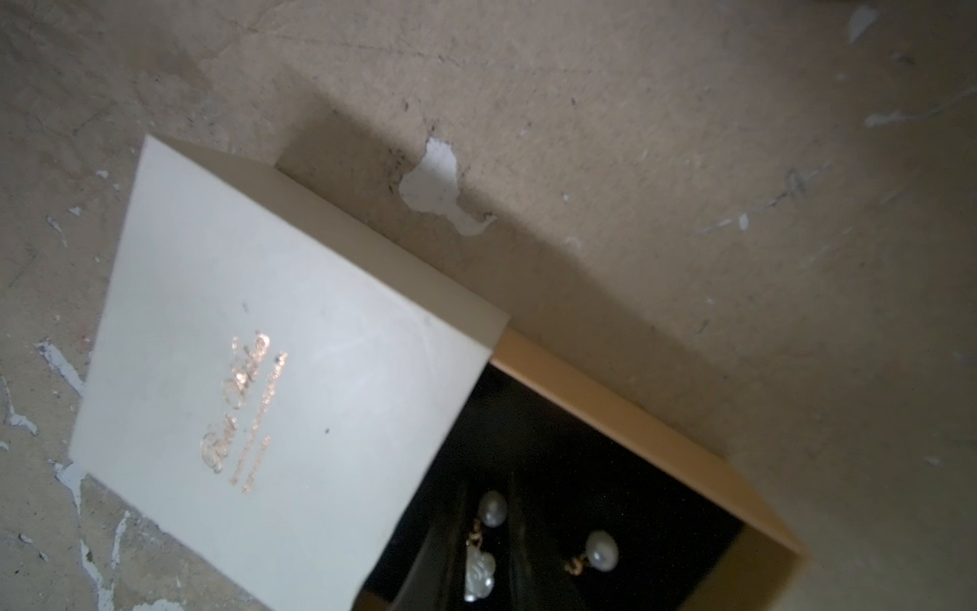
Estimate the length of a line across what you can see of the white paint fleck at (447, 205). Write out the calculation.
True size ≈ 2.5 cm
Edges: (420, 162), (467, 235)
Size in pixels = √((467 − 420)² + (235 − 162)²) = 87 px
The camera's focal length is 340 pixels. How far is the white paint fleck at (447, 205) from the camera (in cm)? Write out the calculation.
Distance from the camera = focal length × true size / size in pixels = 340 × 2.5 / 87 = 9.8 cm
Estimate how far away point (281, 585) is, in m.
0.090
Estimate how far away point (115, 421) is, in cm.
9.3
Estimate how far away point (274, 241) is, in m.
0.077
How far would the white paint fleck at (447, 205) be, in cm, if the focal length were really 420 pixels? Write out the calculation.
Distance from the camera = focal length × true size / size in pixels = 420 × 2.5 / 87 = 12.1 cm
